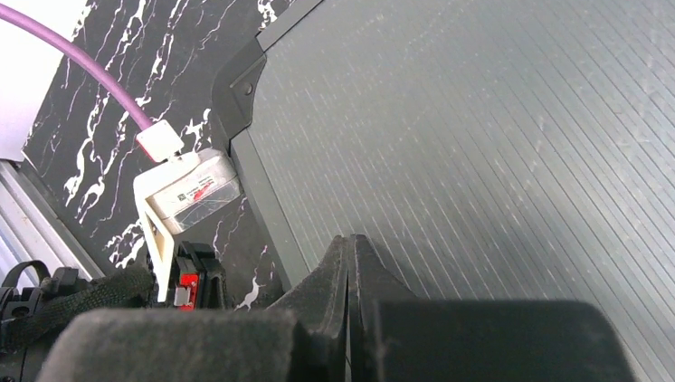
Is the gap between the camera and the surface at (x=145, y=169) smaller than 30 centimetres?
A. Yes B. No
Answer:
B. No
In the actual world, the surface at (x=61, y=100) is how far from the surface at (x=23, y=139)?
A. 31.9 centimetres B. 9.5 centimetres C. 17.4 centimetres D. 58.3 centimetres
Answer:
B. 9.5 centimetres
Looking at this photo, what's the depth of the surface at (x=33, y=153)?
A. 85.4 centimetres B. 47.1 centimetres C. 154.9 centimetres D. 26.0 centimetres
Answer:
B. 47.1 centimetres
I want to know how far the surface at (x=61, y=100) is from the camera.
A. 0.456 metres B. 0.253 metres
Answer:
A. 0.456 metres
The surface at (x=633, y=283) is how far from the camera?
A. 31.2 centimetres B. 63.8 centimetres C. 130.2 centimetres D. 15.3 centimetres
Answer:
D. 15.3 centimetres
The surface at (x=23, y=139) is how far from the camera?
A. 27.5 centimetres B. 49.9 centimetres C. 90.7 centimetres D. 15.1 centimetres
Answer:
B. 49.9 centimetres
